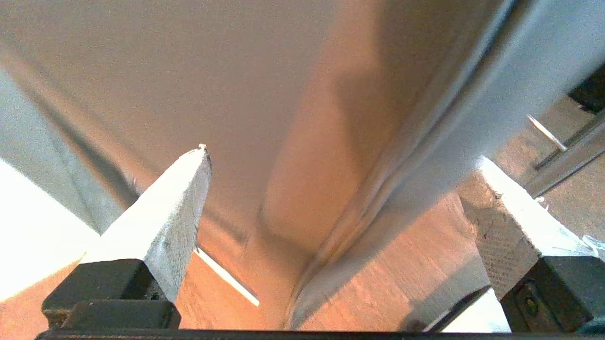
### In three-dimensional space, how far apart are the spot at (x=341, y=294) and the spot at (x=239, y=304), in centimeters? Reply in plain English.
The actual distance between the spot at (x=341, y=294) and the spot at (x=239, y=304) is close to 24.6cm.

### Estimate how far from the lens the spot at (x=341, y=294) is. I need it in centimeters. Reply in plain English.
The z-distance from the camera to the spot at (x=341, y=294) is 75.9cm.

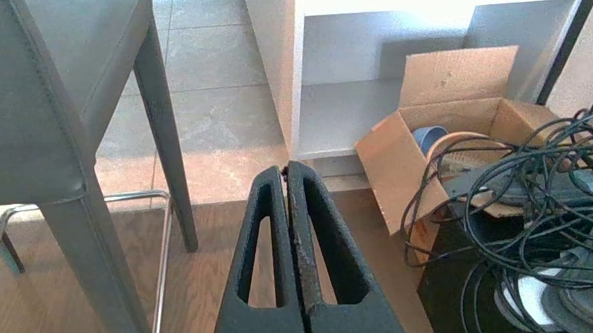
### In three-dimensional space, how far apart are the spot at (x=140, y=269) and the spot at (x=340, y=93), in centimeters? Reply in plain English.
The actual distance between the spot at (x=140, y=269) and the spot at (x=340, y=93) is close to 68.4cm.

### Estimate how far from the lens the spot at (x=140, y=269) is. I need it in centimeters. Reply in plain English.
The z-distance from the camera to the spot at (x=140, y=269) is 87.3cm.

